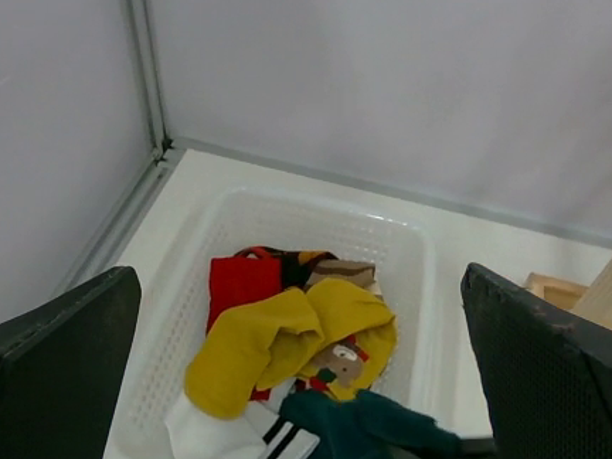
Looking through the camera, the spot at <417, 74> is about 69.4 cm away.
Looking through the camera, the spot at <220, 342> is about 58.2 cm away.
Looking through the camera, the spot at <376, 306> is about 59.7 cm away.
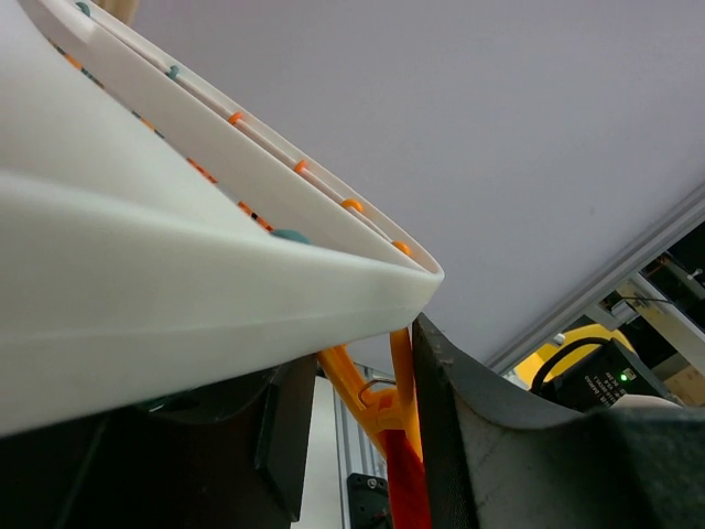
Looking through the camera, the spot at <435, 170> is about 57.1 cm away.
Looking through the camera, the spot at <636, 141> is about 58.0 cm away.
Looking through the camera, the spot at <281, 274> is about 7.9 cm away.
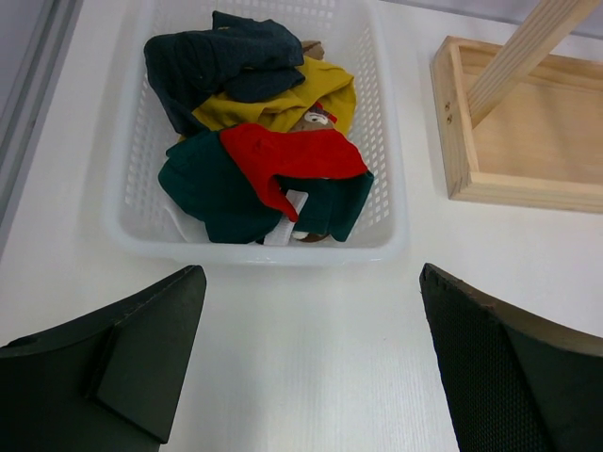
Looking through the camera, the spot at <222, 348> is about 37.0 cm away.
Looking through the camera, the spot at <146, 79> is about 36.2 cm away.
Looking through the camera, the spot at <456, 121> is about 47.9 cm away.
